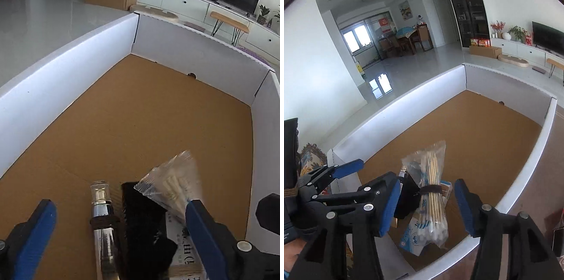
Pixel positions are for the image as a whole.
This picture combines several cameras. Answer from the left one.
The 3D distance between the black sock at pixel <144, 250> and the gold tube at pixel <109, 256> comes to 31 mm.
The distance of the point at <79, 246> from the big white-walled box at pixel <13, 122> is about 145 mm.
Looking through the camera, the black sock at pixel <144, 250> is about 165 mm away.
By my estimate, the gold tube at pixel <109, 256> is 162 mm from the camera.
The big white-walled box at pixel <13, 122> sits 198 mm from the camera.
